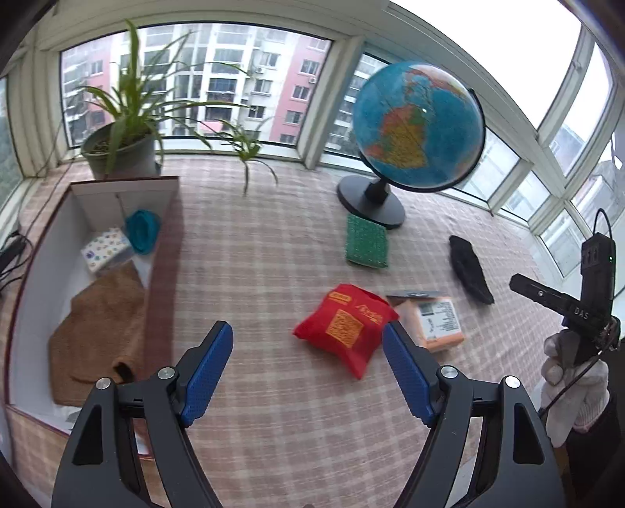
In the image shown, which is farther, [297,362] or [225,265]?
[225,265]

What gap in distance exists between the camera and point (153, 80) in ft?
0.905

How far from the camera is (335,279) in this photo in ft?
1.225

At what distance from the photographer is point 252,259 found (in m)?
0.350

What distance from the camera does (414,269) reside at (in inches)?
17.53

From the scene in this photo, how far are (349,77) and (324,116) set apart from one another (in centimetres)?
10.5

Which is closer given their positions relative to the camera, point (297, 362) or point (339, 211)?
point (297, 362)

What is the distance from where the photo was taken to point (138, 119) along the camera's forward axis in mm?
269

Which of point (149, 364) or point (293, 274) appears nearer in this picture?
point (149, 364)

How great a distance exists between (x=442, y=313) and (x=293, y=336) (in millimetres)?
236

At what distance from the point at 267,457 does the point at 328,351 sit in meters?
0.157

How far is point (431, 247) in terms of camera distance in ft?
1.687

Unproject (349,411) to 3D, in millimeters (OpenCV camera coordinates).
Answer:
(51, 188, 254)

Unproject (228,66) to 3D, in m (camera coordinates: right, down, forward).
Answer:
(-0.161, -0.392, 0.350)

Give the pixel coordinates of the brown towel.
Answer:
(102, 332)

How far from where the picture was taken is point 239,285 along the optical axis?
0.319 meters

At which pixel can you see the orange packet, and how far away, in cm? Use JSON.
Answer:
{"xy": [434, 322], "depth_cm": 31.9}

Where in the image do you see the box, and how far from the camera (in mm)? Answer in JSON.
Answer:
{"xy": [160, 274], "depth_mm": 212}

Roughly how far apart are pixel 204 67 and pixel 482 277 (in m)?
0.791

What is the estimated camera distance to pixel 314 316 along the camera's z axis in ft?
0.948
